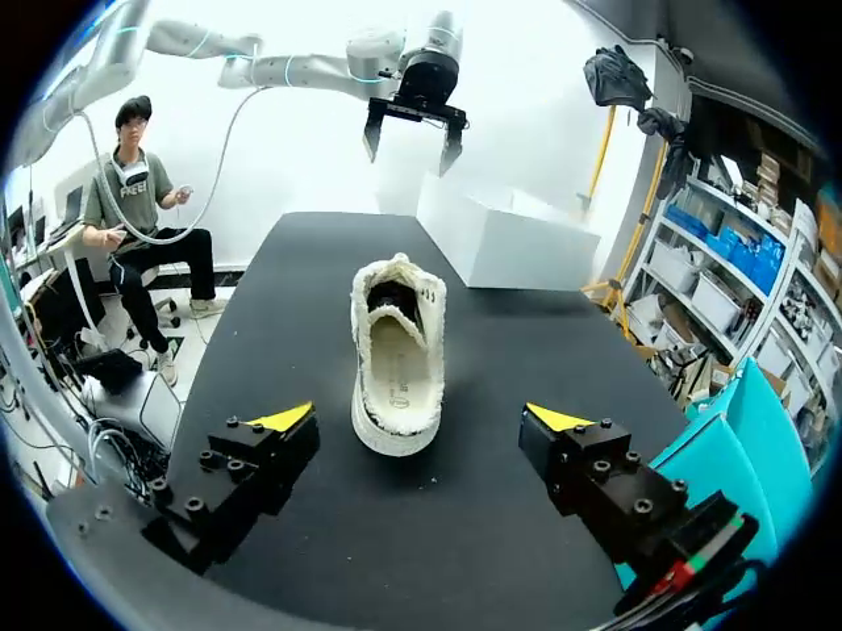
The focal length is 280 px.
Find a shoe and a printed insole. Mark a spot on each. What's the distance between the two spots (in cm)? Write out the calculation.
Shoe: pixel (384, 371), depth ≈ 25.8 cm
Printed insole: pixel (399, 393), depth ≈ 24.0 cm
Gap across the image ≈ 2.2 cm
Depth gap = 25.8 − 24.0 = 1.8 cm
Distance = √(gap across the image² + depth gap²) = √(2.2² + 1.8²) = 2.8 cm
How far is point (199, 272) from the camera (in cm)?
111.5
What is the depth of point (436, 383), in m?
0.225
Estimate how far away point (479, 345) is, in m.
0.353
